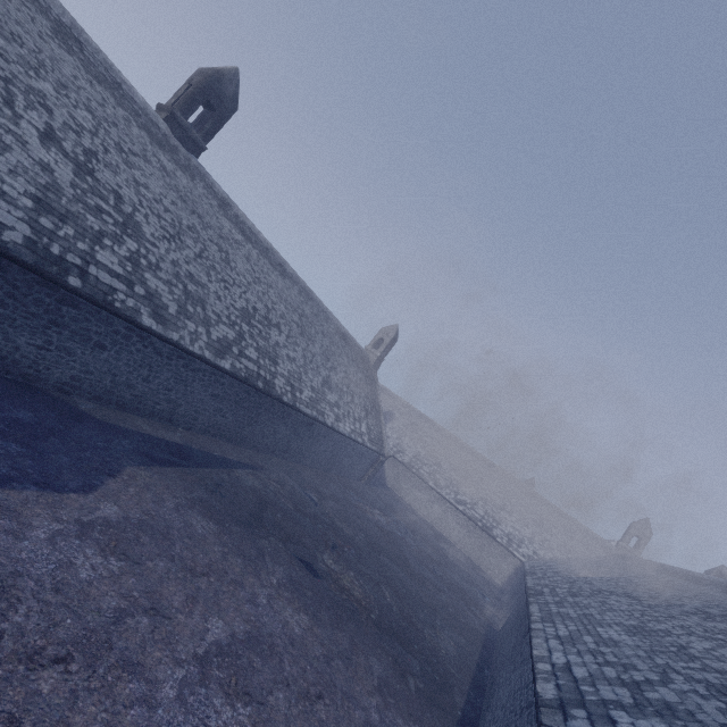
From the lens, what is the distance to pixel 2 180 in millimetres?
8406

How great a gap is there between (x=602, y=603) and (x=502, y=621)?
875 centimetres

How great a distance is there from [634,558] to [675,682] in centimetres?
3146

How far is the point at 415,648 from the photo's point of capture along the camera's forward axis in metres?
11.5

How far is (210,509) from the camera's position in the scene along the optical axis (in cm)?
1046

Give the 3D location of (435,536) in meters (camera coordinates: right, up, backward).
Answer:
(6.21, -14.92, -31.31)

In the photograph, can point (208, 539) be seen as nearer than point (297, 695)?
No

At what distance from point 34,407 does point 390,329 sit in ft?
91.2

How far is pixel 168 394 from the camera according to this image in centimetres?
1309

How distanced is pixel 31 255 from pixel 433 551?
2644 centimetres

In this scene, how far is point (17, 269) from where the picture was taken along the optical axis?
8539 millimetres

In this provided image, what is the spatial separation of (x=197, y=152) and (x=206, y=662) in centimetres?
1779

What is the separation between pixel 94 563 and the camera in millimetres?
6320

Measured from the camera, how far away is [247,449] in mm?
17500

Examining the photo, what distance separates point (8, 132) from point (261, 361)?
10.4 metres

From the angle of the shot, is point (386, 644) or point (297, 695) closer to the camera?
point (297, 695)

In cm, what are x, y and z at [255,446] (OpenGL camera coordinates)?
(-539, -415, -1806)

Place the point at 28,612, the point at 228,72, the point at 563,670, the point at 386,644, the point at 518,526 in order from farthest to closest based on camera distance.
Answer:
1. the point at 518,526
2. the point at 228,72
3. the point at 386,644
4. the point at 563,670
5. the point at 28,612

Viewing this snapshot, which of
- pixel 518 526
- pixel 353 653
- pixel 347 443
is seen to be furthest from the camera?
pixel 518 526

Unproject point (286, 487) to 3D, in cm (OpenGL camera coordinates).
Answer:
(-348, -565, -1650)

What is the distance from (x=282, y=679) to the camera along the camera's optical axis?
22.5 feet

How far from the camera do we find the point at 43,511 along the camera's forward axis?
655 cm

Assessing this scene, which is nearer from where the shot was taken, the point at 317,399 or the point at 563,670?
the point at 563,670
